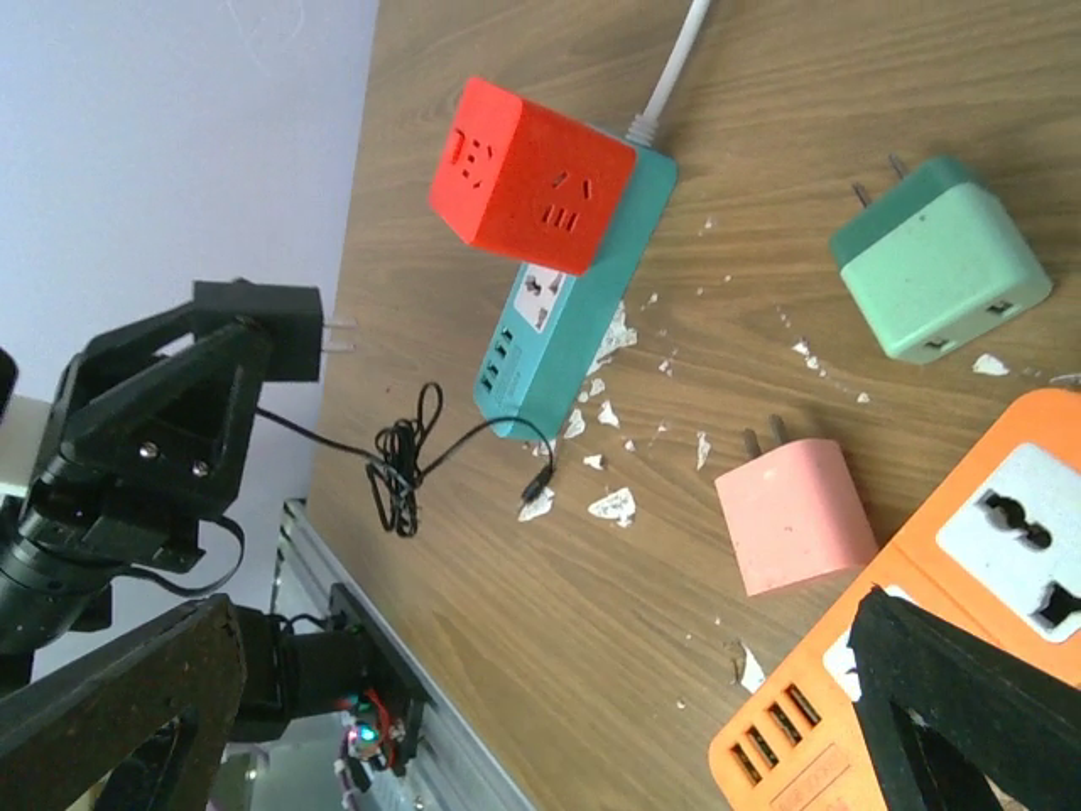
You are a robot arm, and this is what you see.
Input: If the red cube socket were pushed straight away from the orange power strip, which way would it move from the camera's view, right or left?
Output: left
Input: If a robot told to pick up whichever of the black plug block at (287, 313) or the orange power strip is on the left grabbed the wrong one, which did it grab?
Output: the orange power strip
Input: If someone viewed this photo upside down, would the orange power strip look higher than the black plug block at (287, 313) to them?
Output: yes
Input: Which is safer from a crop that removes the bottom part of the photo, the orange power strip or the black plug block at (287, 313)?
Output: the black plug block
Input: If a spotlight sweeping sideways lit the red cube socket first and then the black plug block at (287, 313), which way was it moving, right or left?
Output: left
